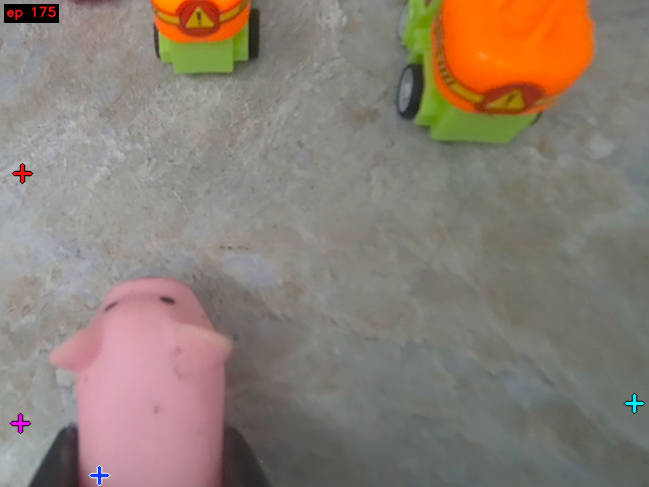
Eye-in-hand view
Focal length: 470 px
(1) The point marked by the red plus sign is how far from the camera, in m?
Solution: 0.118 metres.
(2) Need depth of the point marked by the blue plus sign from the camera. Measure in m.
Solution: 0.077 metres.
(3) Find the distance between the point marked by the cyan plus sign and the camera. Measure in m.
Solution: 0.131 metres.
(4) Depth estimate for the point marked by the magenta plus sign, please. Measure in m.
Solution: 0.103 metres.
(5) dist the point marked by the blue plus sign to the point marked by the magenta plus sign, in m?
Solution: 0.043 metres.
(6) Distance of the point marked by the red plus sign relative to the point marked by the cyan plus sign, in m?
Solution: 0.152 metres.
